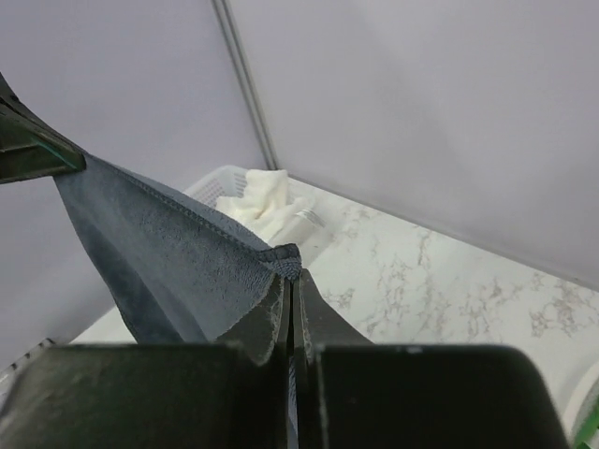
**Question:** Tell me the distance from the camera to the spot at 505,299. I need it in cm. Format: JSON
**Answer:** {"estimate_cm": 64.0}

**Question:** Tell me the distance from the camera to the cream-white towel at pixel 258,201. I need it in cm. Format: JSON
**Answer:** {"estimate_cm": 83.1}

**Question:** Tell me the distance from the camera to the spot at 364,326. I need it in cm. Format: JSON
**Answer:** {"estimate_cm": 66.5}

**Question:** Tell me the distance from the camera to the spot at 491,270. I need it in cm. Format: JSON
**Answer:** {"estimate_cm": 69.0}

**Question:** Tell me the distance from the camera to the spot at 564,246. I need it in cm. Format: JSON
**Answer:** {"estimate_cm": 62.8}

